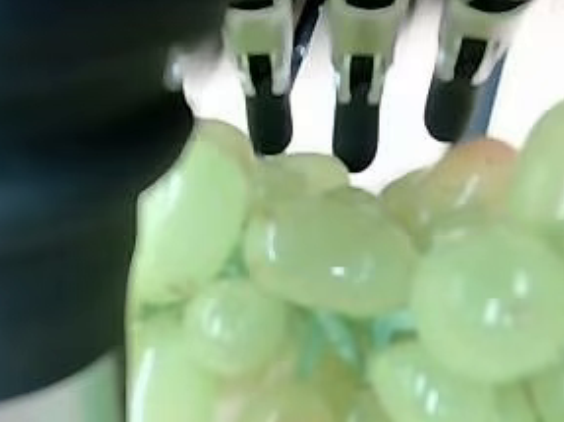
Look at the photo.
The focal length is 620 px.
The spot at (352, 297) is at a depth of 13 centimetres.
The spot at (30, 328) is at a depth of 6 centimetres.
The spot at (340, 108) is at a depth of 17 centimetres.
